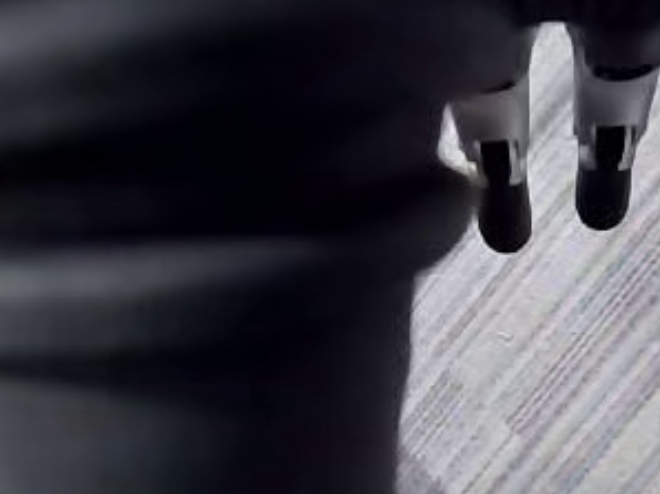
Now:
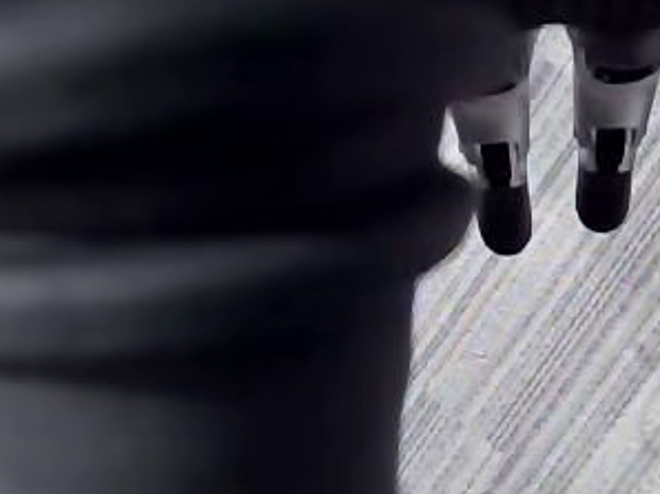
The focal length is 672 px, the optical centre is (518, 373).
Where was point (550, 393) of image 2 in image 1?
[573, 380]
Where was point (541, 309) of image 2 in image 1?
[570, 296]
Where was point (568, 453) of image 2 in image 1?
[587, 442]
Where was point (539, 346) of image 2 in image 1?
[565, 334]
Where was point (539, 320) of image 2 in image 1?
[567, 307]
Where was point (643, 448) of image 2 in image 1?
out of view
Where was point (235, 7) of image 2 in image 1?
on the gripper
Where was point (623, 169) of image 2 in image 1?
on the gripper
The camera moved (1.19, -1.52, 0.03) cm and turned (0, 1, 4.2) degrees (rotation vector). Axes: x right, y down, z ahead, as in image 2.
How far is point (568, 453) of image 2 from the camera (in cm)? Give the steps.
Match in image 1: (587, 442)
Lens distortion: small
Corrected for the turn = (587, 442) rotated by (0, -1, -4.2) degrees = (580, 437)
Disparity in y = 437 - 453 = -16 px
Pixels from centre = 437 - 373 = 64 px
Depth = (focal length × move down - pixels from centre × move ahead) / disparity = (672 × (-1.52) - 64 × 0.03) / (-16) = (-1021.44 - 1.92) / (-16) = -1023.36 / (-16) = 64.0 cm
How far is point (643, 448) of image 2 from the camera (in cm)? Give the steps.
Match in image 1: out of view, so can't triangulate
Estimated depth ≈ 61.6 cm
